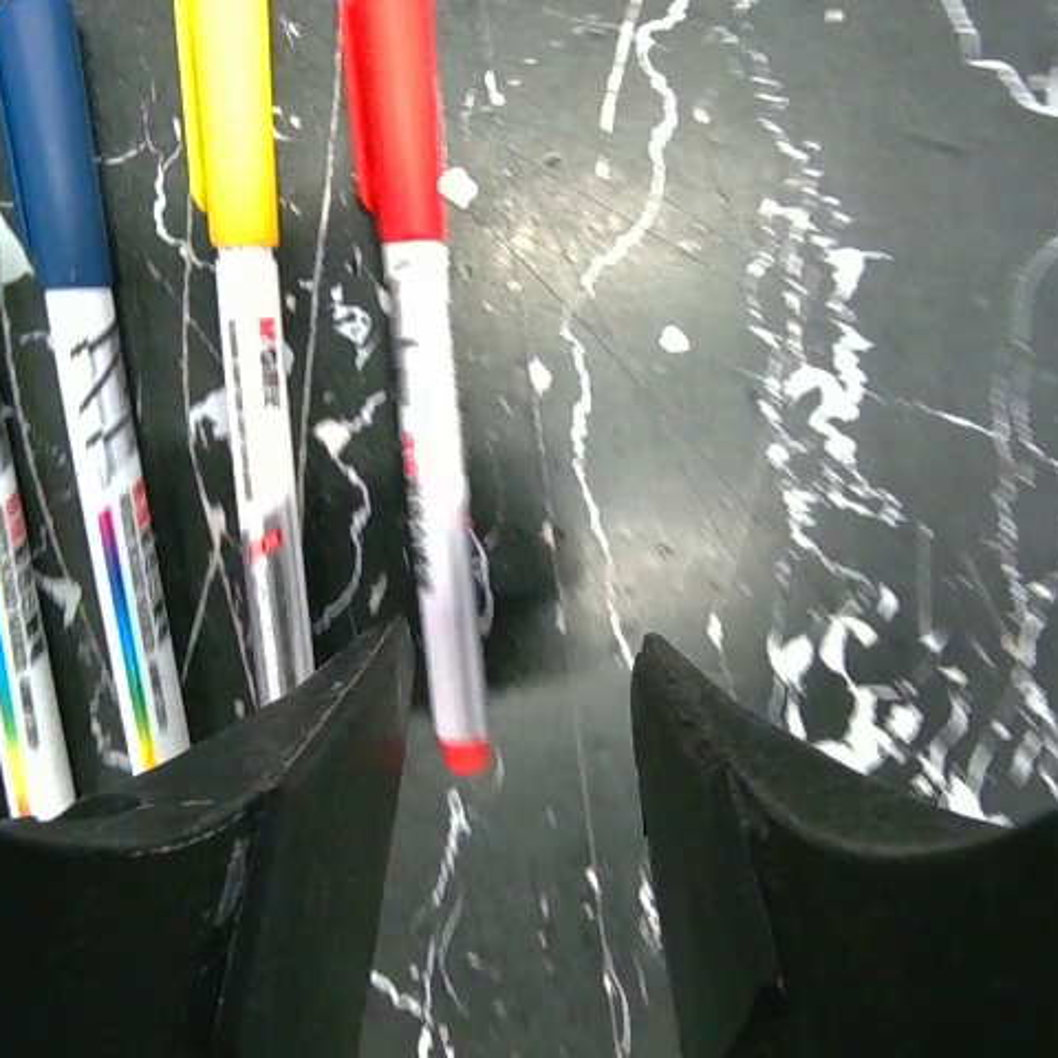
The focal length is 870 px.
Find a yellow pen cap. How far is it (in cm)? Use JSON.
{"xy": [245, 144], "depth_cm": 13.5}
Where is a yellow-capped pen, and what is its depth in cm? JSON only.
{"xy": [221, 100], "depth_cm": 13.3}
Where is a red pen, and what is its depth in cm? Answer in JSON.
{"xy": [393, 71], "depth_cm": 13.6}
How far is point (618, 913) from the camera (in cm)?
19.6
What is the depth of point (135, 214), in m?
0.144
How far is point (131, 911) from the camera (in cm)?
4.9
